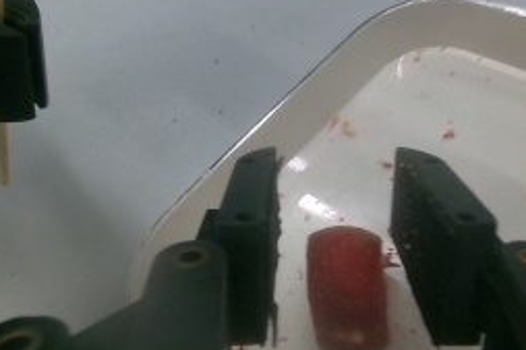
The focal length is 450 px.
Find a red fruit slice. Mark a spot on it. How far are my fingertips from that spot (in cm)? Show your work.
Where the fingertips would meet: at (331, 183), depth ≈ 11.2 cm
Red fruit slice: at (346, 268), depth ≈ 10.7 cm
Forward = object depth − fingertip depth = 10.7 − 11.2 = -0.5 cm
Right of the fingertips ≈ 0.3 cm
Down from the fingertips ≈ 2.0 cm
Total distance = √(forward² + right² + down²) = √((-0.5)² + 0.3² + 2.0²) = 2.1 cm
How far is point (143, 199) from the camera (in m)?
0.18
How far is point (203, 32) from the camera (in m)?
0.23
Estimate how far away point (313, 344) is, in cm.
12.0
